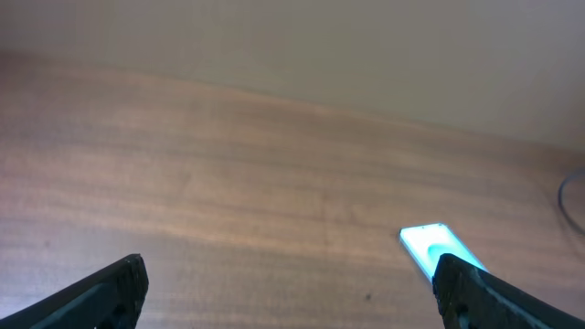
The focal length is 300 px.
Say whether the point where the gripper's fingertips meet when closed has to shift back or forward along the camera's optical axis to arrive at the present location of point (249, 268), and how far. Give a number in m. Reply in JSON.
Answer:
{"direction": "forward", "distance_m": 0.173}

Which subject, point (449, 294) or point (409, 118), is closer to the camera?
point (449, 294)

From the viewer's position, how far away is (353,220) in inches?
13.64

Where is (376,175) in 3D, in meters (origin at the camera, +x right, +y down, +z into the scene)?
(0.122, 0.014, 0.436)

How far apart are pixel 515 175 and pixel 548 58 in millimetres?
246

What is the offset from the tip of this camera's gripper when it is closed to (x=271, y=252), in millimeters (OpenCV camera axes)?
(-20, 51, 192)

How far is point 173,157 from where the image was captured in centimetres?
37.6

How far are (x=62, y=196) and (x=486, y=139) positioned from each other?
73.9 cm

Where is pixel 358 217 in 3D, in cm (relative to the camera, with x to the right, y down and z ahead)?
(7.8, 6.3, 35.3)

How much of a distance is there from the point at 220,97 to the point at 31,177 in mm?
312

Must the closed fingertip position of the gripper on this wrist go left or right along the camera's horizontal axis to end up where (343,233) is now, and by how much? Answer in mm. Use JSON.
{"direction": "right", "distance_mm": 56}

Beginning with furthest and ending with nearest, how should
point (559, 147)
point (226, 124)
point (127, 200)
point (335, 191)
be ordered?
1. point (559, 147)
2. point (226, 124)
3. point (335, 191)
4. point (127, 200)

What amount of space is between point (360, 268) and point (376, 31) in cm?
42.5

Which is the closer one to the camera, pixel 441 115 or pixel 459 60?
pixel 459 60

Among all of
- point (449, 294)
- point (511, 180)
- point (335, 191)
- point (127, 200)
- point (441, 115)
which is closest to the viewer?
point (449, 294)

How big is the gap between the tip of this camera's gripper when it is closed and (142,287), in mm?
47

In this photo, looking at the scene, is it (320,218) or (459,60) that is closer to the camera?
(320,218)

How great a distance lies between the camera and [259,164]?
1.311 feet

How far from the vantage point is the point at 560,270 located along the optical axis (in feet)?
1.133

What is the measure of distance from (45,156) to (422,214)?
0.457 m

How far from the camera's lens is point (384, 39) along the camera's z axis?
21.19 inches

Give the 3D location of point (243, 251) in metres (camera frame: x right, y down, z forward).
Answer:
(-0.047, 0.082, 0.282)

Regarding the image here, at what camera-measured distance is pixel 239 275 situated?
10.23 inches

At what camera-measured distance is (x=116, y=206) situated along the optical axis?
294mm

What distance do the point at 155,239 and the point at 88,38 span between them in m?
0.463

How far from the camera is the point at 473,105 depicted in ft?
2.023

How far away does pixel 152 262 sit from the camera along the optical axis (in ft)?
0.830
